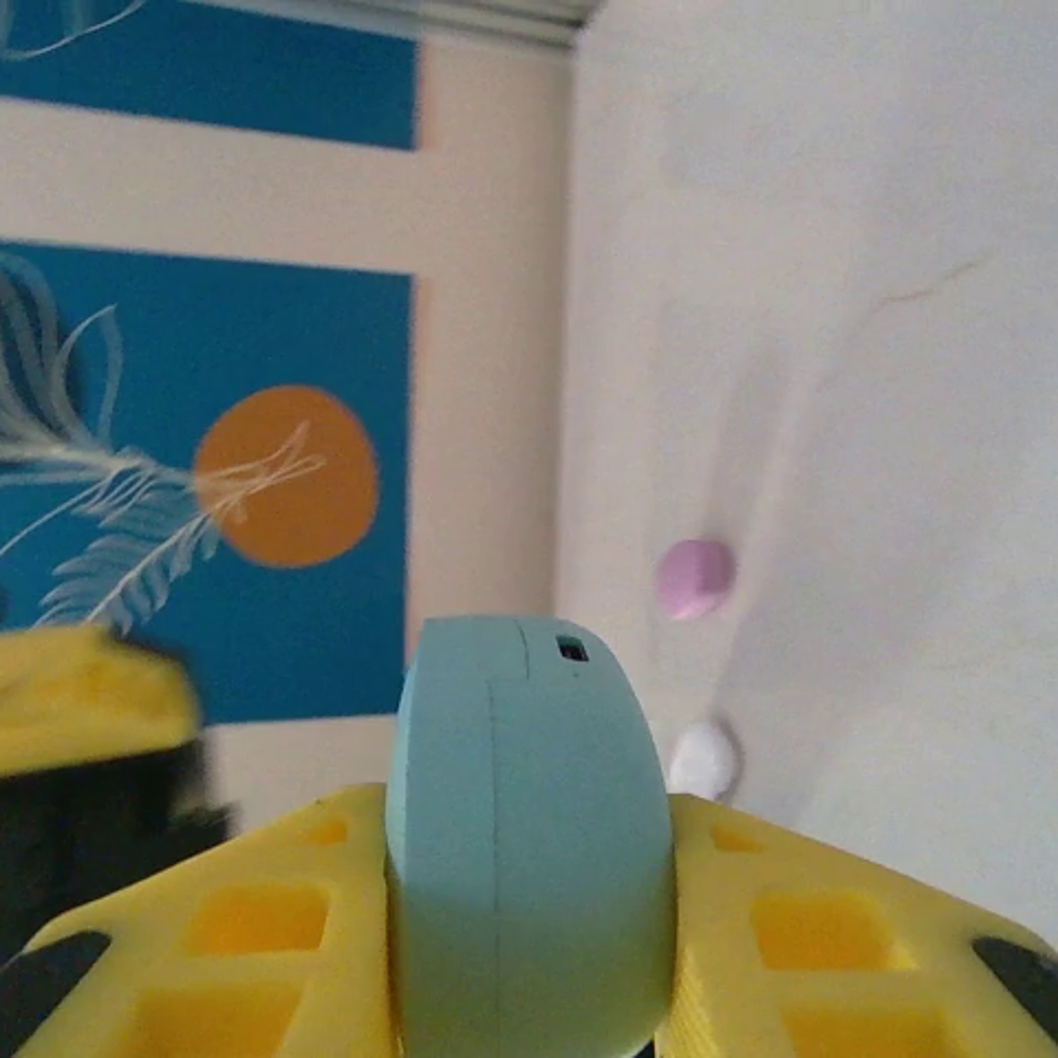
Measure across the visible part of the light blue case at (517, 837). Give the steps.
Actual span ≈ 2.5 cm
Opposite edges: (389, 837), (671, 837)
Apparent span = 671 - 389 = 282 px
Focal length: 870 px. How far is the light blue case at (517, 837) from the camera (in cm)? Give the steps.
Distance from the camera = focal length · actual span / apparent span = 870 · 2.5 / 282 = 7.7 cm
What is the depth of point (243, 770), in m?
0.789
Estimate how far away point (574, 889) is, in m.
0.073
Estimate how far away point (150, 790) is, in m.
0.233
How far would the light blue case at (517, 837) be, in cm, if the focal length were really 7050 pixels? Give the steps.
Distance from the camera = focal length · actual span / apparent span = 7050 · 2.5 / 282 = 62.5 cm
